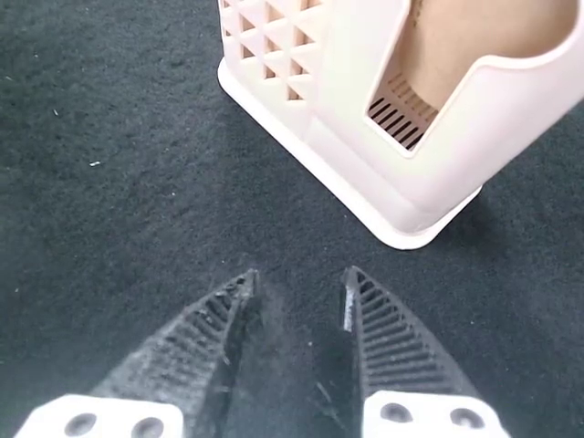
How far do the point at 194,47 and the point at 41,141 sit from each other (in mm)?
89

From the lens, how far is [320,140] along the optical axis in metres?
0.189

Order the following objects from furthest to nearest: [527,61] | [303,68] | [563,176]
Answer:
[563,176]
[303,68]
[527,61]

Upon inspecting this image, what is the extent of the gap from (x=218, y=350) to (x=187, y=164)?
116 millimetres

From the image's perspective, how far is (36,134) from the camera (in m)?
0.197

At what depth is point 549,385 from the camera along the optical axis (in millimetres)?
173

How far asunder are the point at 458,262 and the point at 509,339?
0.037 metres

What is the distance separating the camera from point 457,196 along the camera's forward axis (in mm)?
155

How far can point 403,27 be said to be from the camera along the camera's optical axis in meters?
0.118

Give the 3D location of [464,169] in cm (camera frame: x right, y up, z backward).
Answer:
(5.8, 1.4, -13.6)

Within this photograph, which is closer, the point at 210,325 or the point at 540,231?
the point at 210,325

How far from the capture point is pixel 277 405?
0.158 metres

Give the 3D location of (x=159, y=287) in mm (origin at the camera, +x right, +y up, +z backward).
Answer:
(-53, -31, -171)

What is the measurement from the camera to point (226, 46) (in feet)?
0.653

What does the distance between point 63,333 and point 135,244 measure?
0.043 metres

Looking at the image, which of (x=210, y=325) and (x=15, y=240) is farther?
(x=15, y=240)

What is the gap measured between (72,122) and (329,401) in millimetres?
171

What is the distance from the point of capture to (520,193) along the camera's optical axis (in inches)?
8.05

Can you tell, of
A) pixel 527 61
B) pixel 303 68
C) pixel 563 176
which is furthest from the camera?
pixel 563 176

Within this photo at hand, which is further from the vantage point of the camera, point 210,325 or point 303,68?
point 303,68

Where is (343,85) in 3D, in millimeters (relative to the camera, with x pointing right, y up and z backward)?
(21, 46, -151)

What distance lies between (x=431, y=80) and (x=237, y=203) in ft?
0.316

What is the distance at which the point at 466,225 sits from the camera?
0.646 ft
